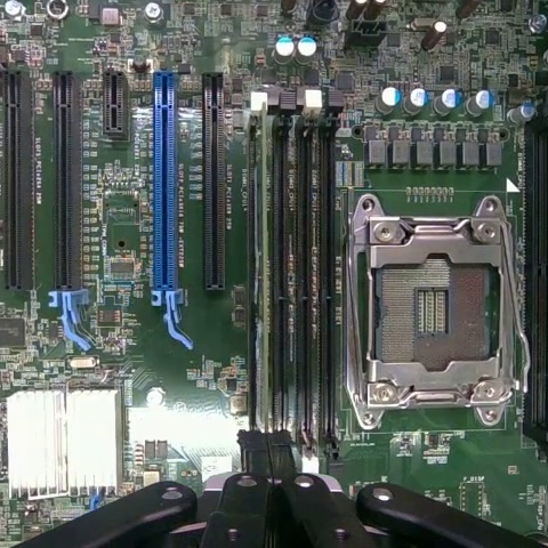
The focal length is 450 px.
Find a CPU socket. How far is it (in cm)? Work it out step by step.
Pixel: (434, 325)
Edge pixels: (433, 217), (437, 406)
Apparent size = sqrt((437 - 433)^2 + (406 - 217)^2) = 189 px
Physical size: about 8.3 cm
Depth = focal length * physical size / apparent size = 450 * 8.3 / 189 = 19.8 cm
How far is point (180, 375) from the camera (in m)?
0.195
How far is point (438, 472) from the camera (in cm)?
20.2
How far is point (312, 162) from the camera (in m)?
0.195
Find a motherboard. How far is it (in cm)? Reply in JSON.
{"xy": [312, 219], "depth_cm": 19.6}
